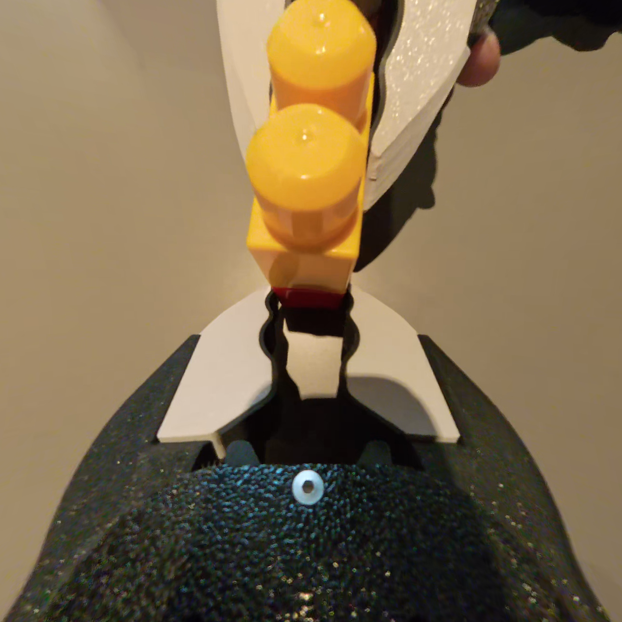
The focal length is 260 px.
Q1. Could you check which is nearer to the camera, the spot at pixel (20, 247) or the spot at pixel (609, 34)? Use a full sentence.
A1. Of the spot at pixel (20, 247) and the spot at pixel (609, 34), nearest the camera position is the spot at pixel (20, 247).

Q2. How far away from the viewer does the spot at pixel (526, 99) sit? Use a full sentence.
A2. The estimated depth of the spot at pixel (526, 99) from the camera is 17.0 cm.

Q3. Tell me the distance from the camera to the spot at pixel (173, 310). Use a full sentence.
A3. The spot at pixel (173, 310) lies at roughly 14.6 cm from the camera.

Q4. Need depth of the spot at pixel (341, 223) from the camera. Use a full sentence.
A4. In camera coordinates, the spot at pixel (341, 223) has a depth of 6.5 cm.

Q5. what's the real distance the spot at pixel (341, 223) to the spot at pixel (609, 34)
Use a full sentence.
A5. The estimated distance from the spot at pixel (609, 34) to the spot at pixel (341, 223) is 28.3 cm.

Q6. Let me know whether the spot at pixel (159, 586) is farther from the camera than 2 cm.
A6. yes

